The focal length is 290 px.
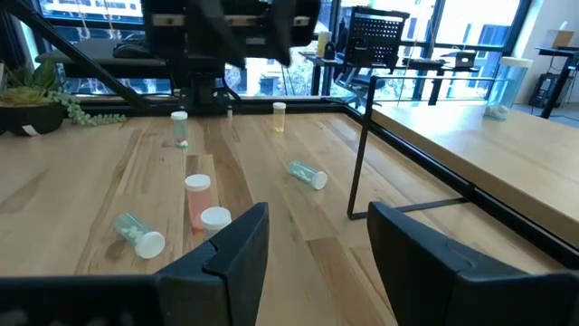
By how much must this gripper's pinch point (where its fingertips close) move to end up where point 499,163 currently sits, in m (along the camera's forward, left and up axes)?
(0.097, -0.135, 0.019)

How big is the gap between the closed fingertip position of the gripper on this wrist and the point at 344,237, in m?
0.248

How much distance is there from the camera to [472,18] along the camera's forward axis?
3.917 m

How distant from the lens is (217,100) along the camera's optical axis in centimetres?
70.7

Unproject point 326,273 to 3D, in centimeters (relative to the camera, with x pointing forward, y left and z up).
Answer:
(29.2, -3.1, -11.0)

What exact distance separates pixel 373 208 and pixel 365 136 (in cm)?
23.8

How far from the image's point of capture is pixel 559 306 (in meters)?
0.038

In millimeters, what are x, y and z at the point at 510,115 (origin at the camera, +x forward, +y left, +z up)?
(334, -248, 56)

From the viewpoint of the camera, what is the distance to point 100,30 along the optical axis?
2.899 m

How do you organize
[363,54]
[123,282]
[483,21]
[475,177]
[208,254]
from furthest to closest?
1. [483,21]
2. [363,54]
3. [475,177]
4. [208,254]
5. [123,282]

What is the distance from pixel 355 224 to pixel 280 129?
0.330 m

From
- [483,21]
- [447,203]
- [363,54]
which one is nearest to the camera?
[447,203]

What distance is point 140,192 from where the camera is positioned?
0.394 metres

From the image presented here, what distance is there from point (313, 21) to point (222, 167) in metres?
0.259

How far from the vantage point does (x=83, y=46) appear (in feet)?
3.299

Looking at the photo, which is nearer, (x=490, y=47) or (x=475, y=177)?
(x=475, y=177)

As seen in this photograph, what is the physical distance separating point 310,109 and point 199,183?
0.523m

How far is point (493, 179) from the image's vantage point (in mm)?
187

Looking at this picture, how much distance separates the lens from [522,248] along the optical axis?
1.151ft

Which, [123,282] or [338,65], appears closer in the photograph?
[123,282]

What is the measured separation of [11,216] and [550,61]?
5661 mm

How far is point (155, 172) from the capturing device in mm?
443

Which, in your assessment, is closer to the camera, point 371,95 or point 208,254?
point 208,254

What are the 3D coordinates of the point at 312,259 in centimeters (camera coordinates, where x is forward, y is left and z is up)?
(30.9, -1.8, -10.1)

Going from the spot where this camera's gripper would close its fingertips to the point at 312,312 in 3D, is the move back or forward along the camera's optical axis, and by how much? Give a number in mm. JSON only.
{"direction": "forward", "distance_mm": 143}

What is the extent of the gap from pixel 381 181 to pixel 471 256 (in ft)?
1.384

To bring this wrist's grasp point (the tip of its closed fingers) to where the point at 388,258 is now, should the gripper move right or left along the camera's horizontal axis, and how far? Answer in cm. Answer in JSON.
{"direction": "right", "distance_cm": 1.7}
